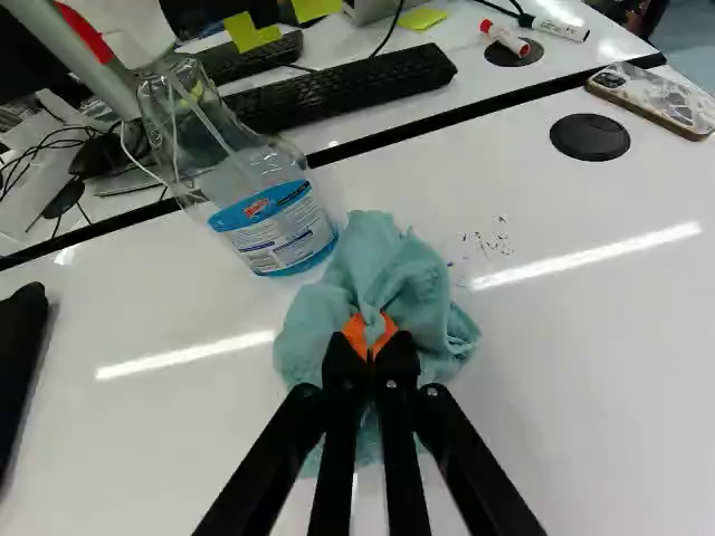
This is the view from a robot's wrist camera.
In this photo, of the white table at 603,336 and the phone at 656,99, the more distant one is the phone.
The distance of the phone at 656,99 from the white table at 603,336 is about 34.1cm.
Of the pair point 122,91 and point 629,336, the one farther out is point 122,91.
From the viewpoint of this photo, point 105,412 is 27.2cm away.
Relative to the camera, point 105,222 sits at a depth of 41.6cm.
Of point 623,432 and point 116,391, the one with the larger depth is point 116,391.
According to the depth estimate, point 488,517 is 8.1cm from the camera.
